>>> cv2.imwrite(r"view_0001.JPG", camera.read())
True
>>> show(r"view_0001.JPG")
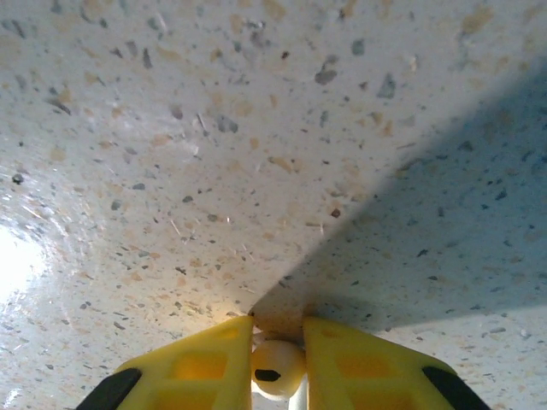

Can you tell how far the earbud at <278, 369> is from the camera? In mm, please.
86 millimeters or so.

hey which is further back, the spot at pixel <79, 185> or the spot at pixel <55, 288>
Farther: the spot at pixel <55, 288>

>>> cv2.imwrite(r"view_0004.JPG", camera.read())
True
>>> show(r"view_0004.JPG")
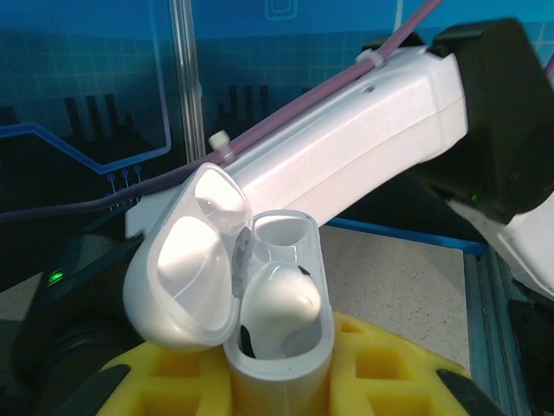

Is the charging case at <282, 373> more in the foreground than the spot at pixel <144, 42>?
Yes.

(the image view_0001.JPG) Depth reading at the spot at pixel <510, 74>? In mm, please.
It's 49 millimeters away.

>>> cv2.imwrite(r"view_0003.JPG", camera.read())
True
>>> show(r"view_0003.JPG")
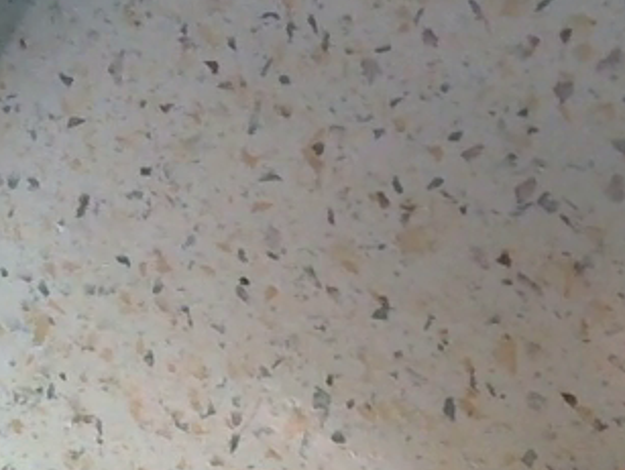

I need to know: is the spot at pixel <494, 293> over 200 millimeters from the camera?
No.

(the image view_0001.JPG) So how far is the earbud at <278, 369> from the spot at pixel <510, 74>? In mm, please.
Somewhere around 79 millimeters.

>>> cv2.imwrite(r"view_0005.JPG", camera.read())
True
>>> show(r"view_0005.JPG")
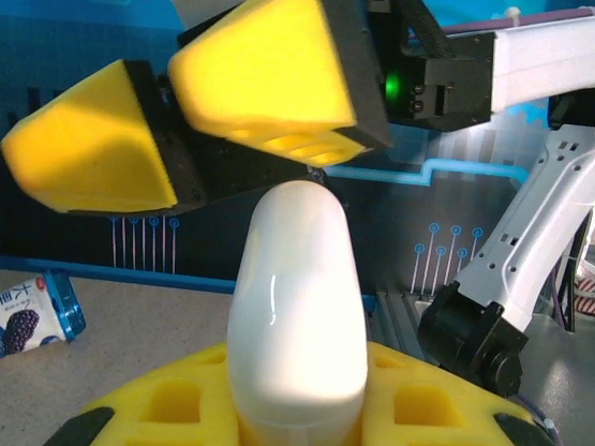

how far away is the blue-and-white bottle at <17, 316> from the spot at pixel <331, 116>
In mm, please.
It comes to 513 millimeters.

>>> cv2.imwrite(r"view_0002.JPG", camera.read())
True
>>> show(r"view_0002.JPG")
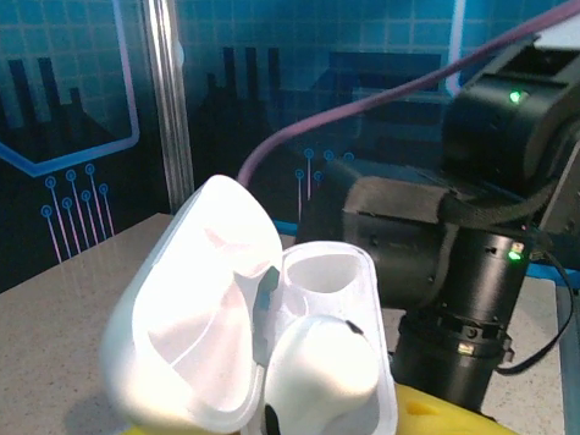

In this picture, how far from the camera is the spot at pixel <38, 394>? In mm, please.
Depth: 478 millimeters.

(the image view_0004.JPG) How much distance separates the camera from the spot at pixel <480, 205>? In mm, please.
It's roughly 214 millimeters from the lens.

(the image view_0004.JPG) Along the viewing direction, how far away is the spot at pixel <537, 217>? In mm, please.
It's about 247 millimeters away.

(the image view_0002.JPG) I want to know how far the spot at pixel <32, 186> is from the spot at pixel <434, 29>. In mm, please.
I'd say 612 millimeters.

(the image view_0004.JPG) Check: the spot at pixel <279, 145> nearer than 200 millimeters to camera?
Yes.

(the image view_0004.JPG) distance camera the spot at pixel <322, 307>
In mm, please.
66 millimeters.

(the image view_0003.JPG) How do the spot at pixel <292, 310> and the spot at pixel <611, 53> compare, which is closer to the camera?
The spot at pixel <611, 53> is closer.

